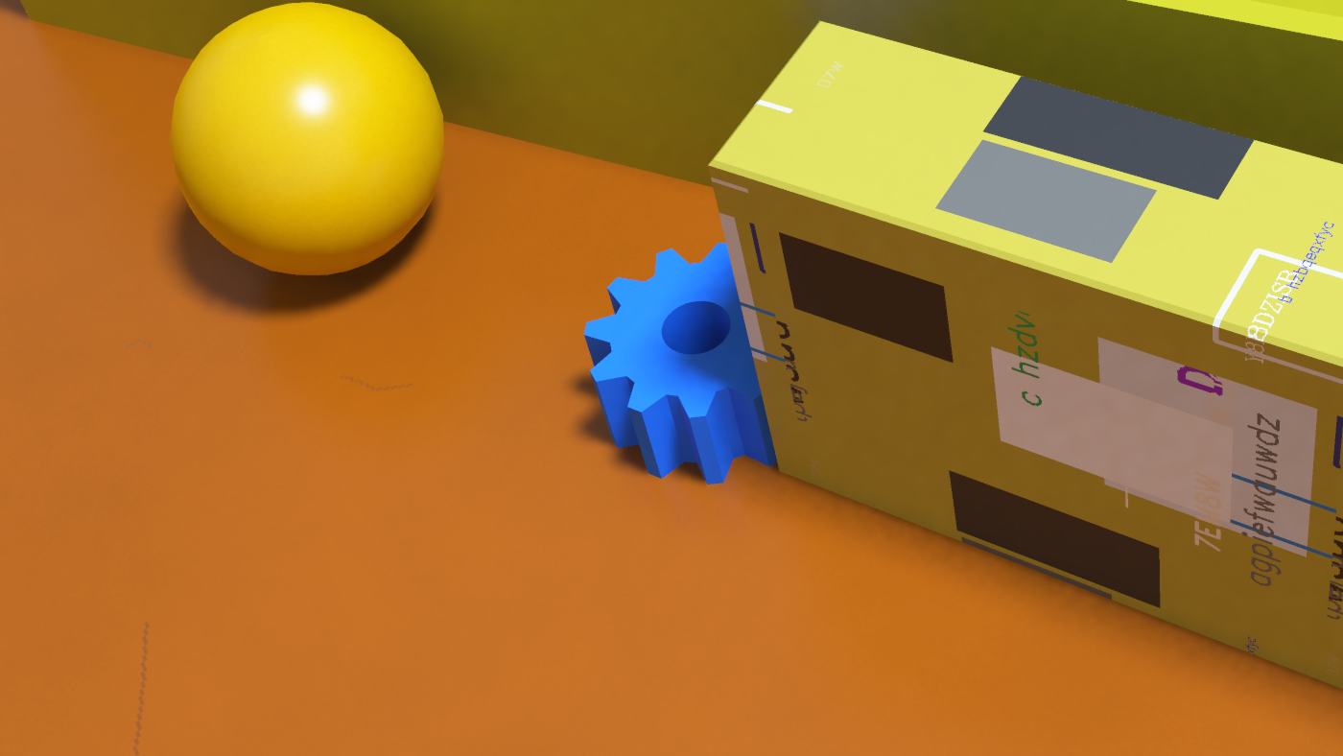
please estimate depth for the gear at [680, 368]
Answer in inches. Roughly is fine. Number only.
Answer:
16
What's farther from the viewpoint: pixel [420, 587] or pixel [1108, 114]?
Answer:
pixel [420, 587]
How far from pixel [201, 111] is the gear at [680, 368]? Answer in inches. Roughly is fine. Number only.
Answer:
4
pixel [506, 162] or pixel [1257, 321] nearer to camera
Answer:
pixel [1257, 321]
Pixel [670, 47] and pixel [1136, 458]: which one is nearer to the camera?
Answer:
pixel [1136, 458]
